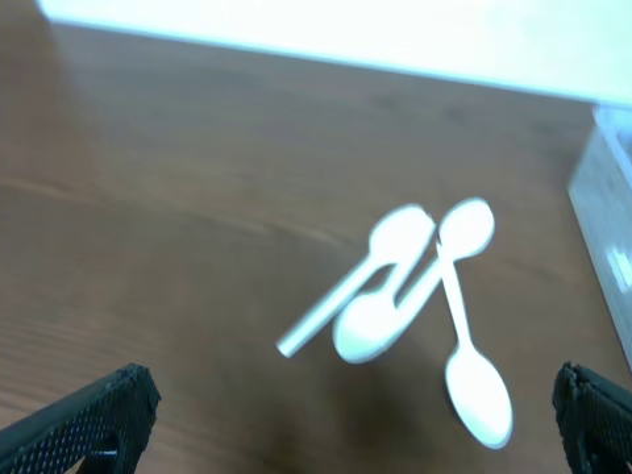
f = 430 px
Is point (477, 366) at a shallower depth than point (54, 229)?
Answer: yep
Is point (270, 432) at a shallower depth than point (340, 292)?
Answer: yep
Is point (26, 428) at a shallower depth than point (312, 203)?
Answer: yep
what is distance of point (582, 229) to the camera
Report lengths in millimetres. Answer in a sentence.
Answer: In this image, the depth of point (582, 229) is roughly 371 mm.
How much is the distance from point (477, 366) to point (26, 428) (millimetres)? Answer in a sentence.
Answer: Measured in 3D, the distance from point (477, 366) to point (26, 428) is 270 mm.
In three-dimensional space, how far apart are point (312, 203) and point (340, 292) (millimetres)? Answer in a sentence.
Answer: In the real scene, point (312, 203) and point (340, 292) are separated by 105 mm, point to point.
